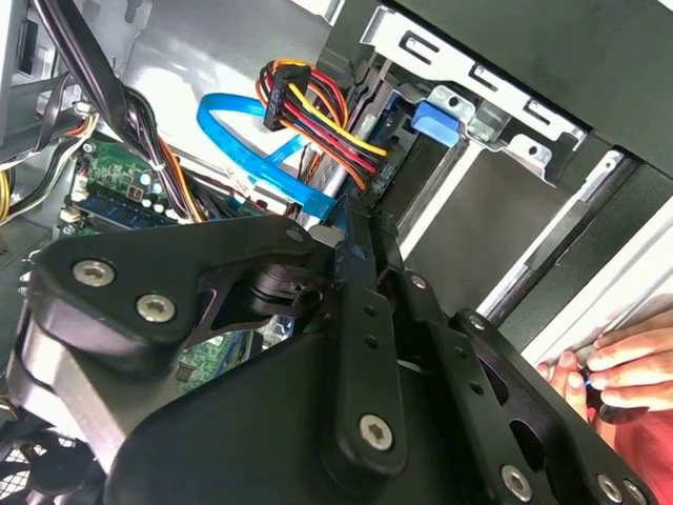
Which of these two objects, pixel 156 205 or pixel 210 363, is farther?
pixel 210 363

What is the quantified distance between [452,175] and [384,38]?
59 mm

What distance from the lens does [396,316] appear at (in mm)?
118

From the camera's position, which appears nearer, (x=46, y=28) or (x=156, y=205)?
(x=46, y=28)

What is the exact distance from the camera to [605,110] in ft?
0.43

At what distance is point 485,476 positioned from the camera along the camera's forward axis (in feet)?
0.22

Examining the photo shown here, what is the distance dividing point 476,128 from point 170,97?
0.745ft

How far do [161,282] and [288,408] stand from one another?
0.107ft

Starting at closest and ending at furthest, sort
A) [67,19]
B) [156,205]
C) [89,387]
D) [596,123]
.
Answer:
1. [89,387]
2. [596,123]
3. [67,19]
4. [156,205]

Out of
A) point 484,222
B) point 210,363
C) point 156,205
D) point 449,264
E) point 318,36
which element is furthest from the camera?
point 210,363

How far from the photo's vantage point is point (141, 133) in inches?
9.00

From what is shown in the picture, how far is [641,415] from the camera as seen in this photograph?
38.3cm

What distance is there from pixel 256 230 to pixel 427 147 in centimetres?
8.2

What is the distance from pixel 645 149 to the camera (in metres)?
0.14

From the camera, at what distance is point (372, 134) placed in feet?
0.53

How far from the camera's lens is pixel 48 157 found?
11.89 inches

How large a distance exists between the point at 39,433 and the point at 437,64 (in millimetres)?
394

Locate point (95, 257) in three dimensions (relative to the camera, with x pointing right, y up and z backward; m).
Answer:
(-0.043, -0.001, -0.074)

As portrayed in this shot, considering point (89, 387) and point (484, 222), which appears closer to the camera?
point (89, 387)

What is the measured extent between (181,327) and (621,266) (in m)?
0.41

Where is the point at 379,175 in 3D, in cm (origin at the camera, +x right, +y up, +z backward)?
(1.6, 2.7, -15.1)

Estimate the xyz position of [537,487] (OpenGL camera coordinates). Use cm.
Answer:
(3.3, -3.9, -6.7)

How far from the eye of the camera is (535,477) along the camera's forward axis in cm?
7.0
